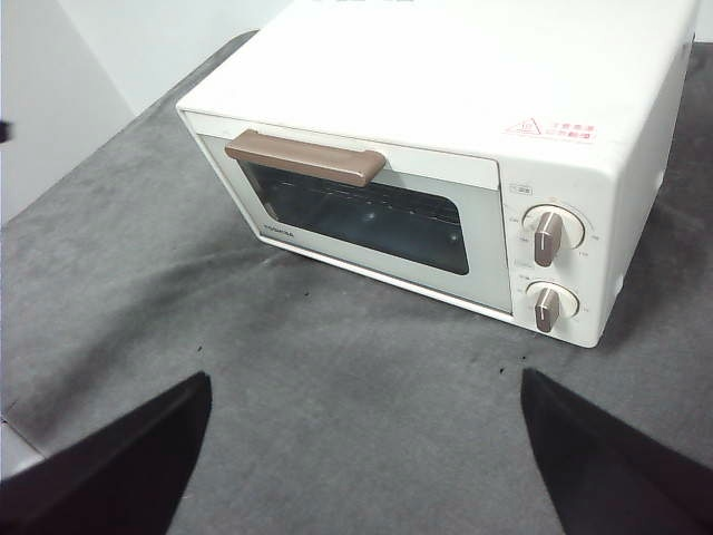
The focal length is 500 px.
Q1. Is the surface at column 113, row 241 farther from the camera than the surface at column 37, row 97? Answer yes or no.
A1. no

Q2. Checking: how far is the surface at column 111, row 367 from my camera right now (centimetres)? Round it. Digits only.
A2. 54

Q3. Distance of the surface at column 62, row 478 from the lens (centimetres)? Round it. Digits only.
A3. 8

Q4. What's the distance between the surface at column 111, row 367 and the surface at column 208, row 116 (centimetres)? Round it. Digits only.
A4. 29

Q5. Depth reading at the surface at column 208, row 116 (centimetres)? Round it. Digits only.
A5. 43

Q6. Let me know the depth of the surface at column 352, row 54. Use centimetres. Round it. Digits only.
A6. 40

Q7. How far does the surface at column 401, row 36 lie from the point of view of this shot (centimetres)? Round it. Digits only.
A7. 40

